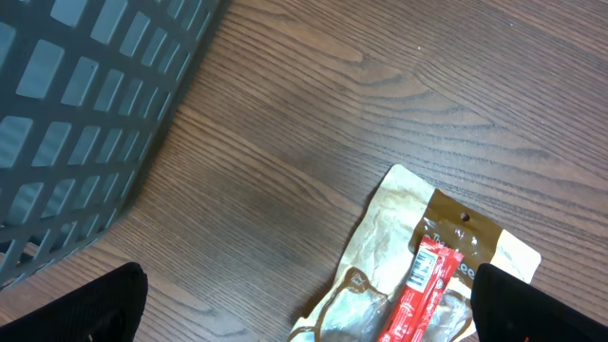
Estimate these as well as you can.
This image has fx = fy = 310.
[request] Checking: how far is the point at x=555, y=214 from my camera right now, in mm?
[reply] 273
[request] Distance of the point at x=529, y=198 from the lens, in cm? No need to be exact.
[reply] 27
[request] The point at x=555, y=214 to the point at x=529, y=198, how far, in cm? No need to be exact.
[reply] 3
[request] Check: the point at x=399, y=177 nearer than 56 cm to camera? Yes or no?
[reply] Yes
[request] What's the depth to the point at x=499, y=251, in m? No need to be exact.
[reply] 0.27
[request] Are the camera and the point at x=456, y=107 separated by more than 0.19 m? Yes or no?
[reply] Yes
